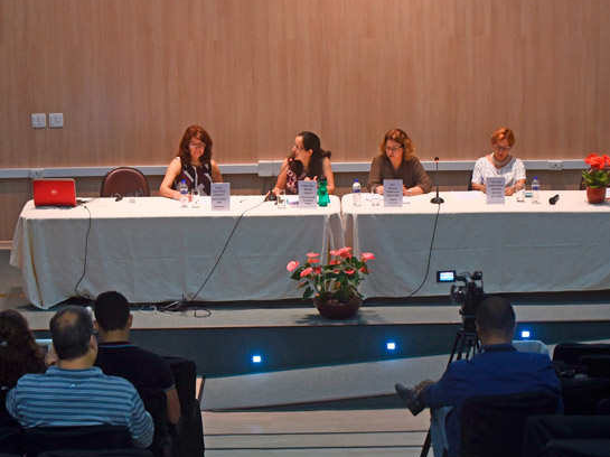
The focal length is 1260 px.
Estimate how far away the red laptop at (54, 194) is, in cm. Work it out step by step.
Edge pixels: (33, 193), (75, 192)
True size ≈ 28.1 cm
Size in pixels = sqrt((75 - 33)^2 + (193 - 192)^2) = 42 px
Depth = focal length * true size / size in pixels = 1260 * 28.1 / 42 = 843.0 cm
